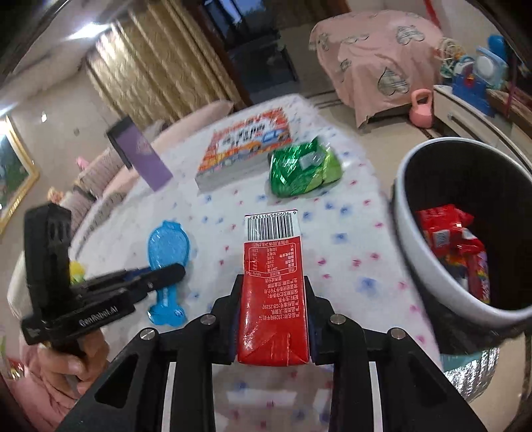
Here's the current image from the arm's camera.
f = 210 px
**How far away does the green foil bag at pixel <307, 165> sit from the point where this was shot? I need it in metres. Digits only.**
0.216

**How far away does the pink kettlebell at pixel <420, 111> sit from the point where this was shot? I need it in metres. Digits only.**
0.856

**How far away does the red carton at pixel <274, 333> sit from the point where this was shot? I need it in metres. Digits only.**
0.074

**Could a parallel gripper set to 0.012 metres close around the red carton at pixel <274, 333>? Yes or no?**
no

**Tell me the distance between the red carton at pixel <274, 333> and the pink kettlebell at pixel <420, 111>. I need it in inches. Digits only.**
56.3

